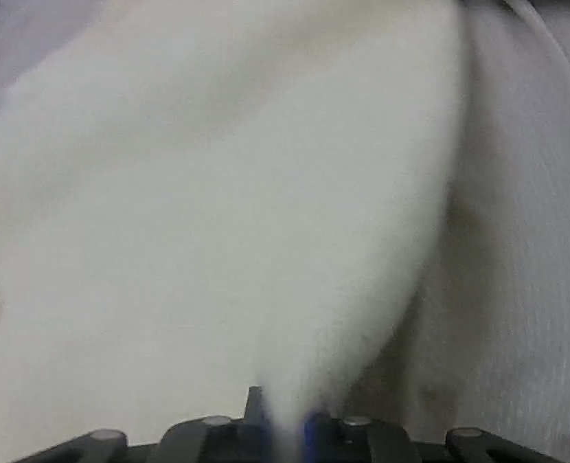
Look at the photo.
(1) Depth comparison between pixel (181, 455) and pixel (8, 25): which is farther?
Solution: Pixel (8, 25)
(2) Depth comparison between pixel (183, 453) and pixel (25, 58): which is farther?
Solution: Pixel (25, 58)
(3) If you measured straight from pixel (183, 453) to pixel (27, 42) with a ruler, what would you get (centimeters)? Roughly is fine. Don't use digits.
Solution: Seventy-seven centimetres
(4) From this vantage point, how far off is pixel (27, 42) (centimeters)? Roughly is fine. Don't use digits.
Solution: Sixty-seven centimetres
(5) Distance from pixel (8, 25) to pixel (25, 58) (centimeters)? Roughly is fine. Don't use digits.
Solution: Twenty-three centimetres
